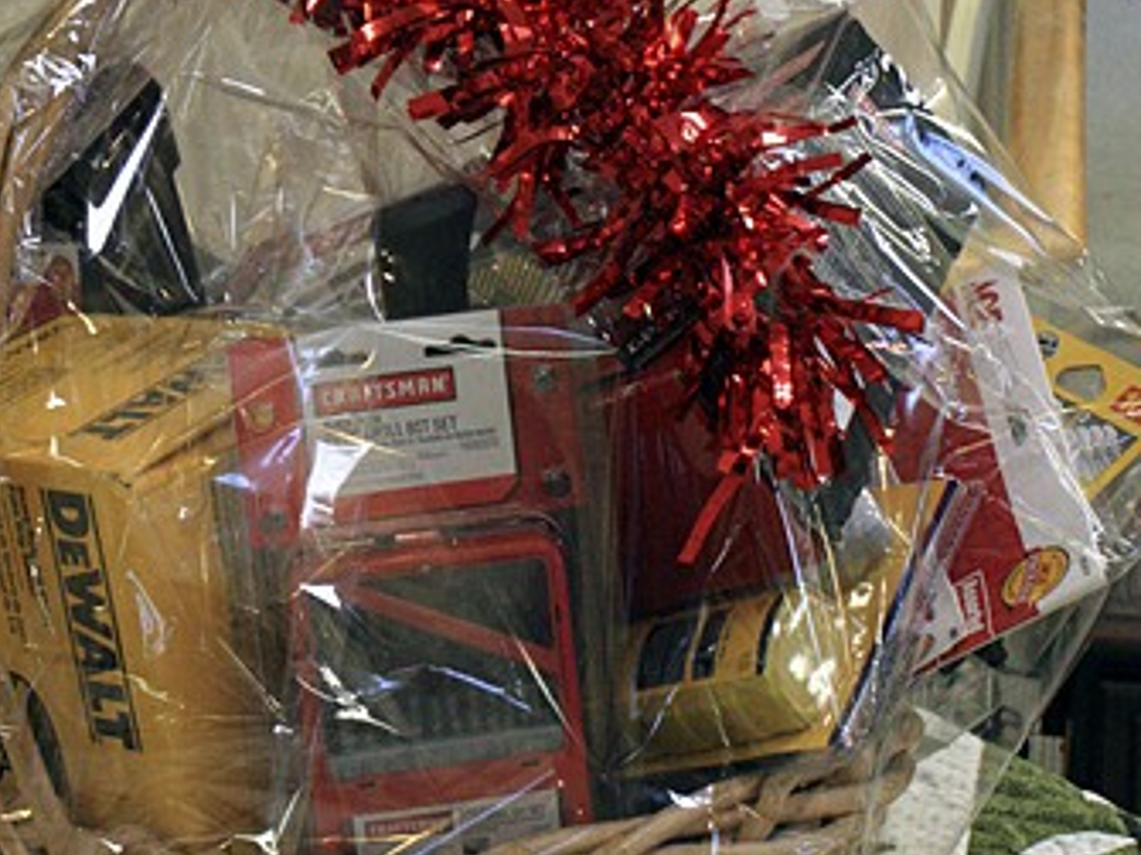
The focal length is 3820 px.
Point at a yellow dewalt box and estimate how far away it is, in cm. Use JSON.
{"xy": [83, 570], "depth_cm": 132.4}
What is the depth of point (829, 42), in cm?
148.2
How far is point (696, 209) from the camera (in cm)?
130.0
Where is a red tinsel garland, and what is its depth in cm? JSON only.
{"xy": [539, 45], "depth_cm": 131.6}
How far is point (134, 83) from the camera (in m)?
1.408
